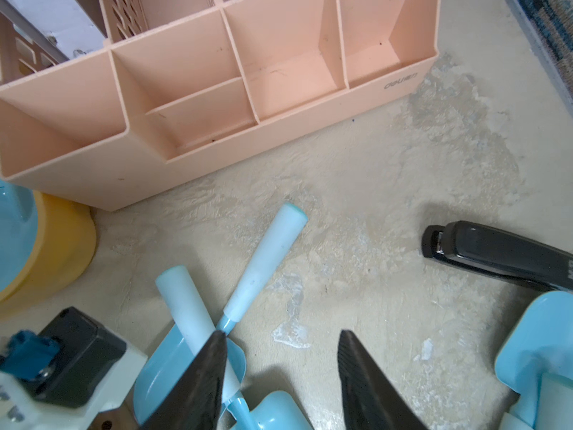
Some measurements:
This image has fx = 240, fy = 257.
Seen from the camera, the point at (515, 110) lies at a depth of 25cm.
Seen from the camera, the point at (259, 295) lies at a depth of 22cm.
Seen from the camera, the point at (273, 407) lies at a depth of 19cm.
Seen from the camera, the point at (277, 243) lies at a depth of 22cm.
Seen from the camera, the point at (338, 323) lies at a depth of 21cm.
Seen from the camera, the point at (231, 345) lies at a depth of 20cm.
